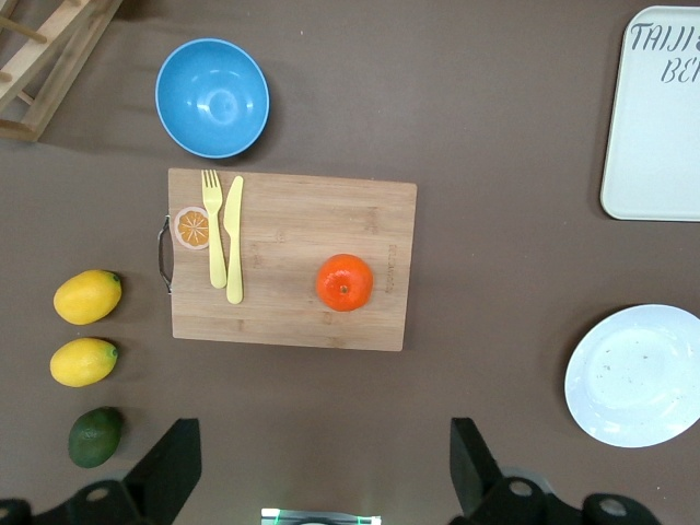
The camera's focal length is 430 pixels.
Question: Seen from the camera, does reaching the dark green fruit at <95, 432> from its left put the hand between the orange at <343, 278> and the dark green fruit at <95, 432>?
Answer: No.

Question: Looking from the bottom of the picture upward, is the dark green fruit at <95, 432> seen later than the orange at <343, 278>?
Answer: No.

